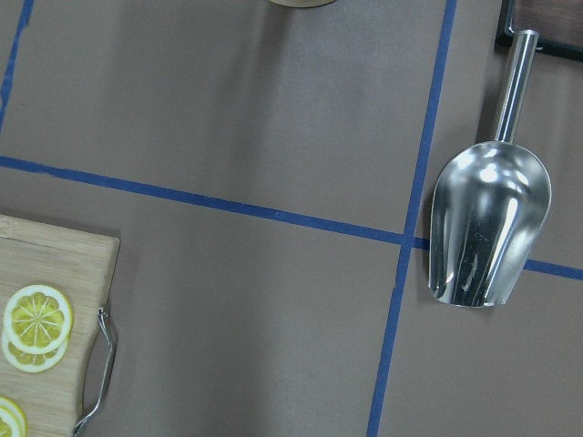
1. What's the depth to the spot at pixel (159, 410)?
38 cm.
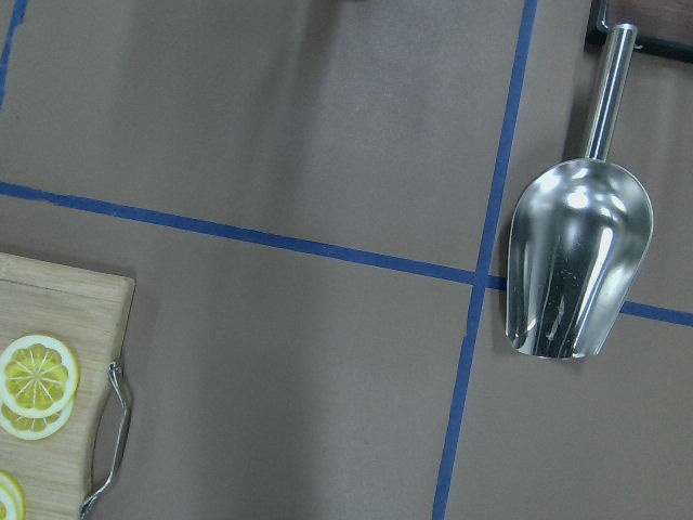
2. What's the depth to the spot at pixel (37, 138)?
39 cm.
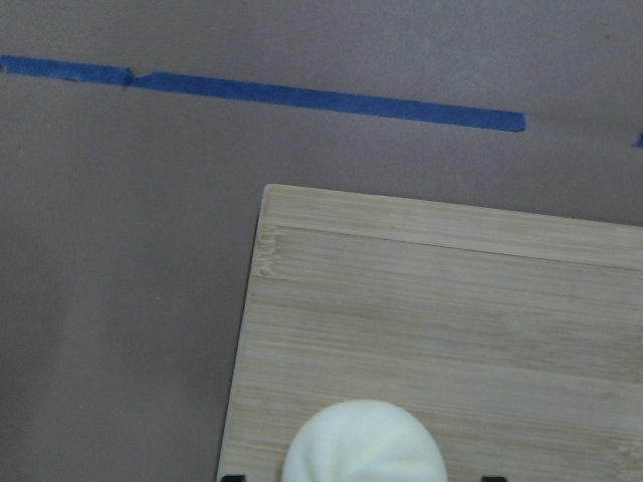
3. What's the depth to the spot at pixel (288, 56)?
23 cm.
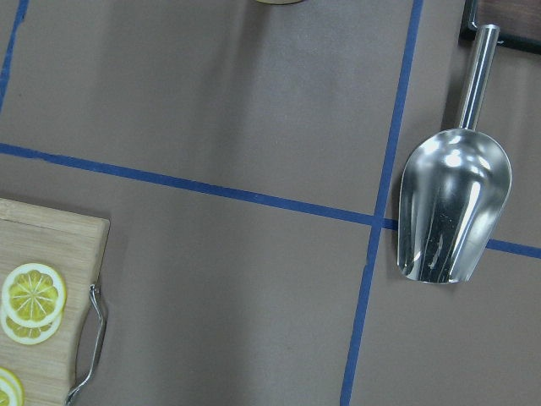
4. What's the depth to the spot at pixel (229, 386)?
38 cm.
